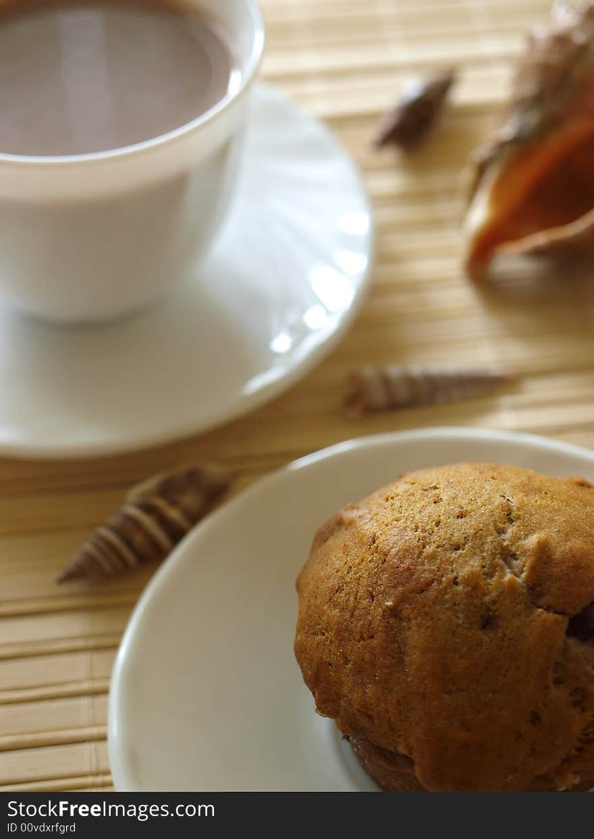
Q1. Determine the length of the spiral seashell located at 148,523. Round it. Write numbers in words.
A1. Two inches.

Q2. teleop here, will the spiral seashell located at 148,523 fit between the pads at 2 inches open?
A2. Yes.

